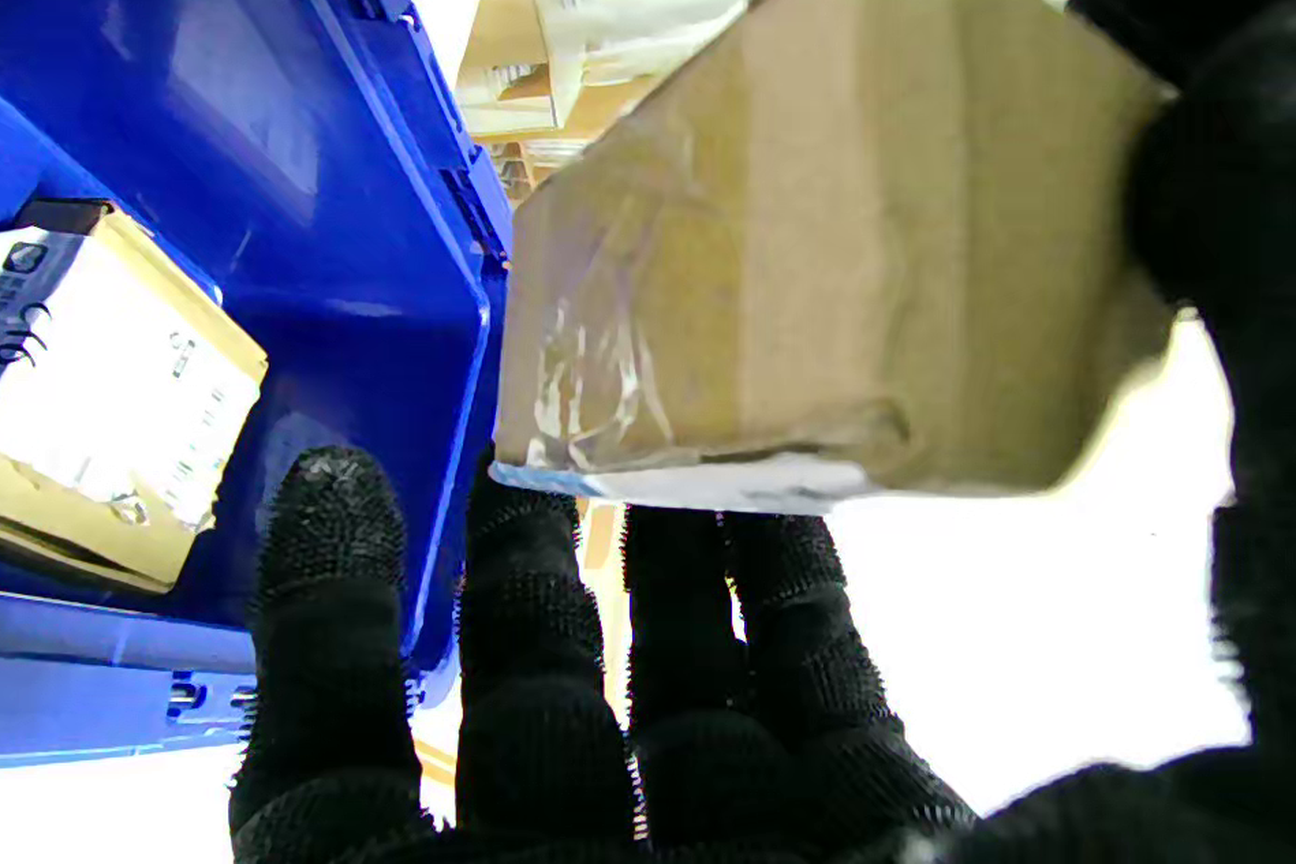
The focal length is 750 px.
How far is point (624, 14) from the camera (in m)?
1.16
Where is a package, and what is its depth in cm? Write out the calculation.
Pixel: (47, 449)
Edges: (9, 559), (131, 220)
Size in the image = sqrt((131 - 9)^2 + (559 - 220)^2) = 360 px
True size ≈ 11.9 cm
Distance = focal length * true size / size in the image = 750 * 11.9 / 360 = 24.8 cm
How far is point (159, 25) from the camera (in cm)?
21.7
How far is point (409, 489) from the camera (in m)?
0.33
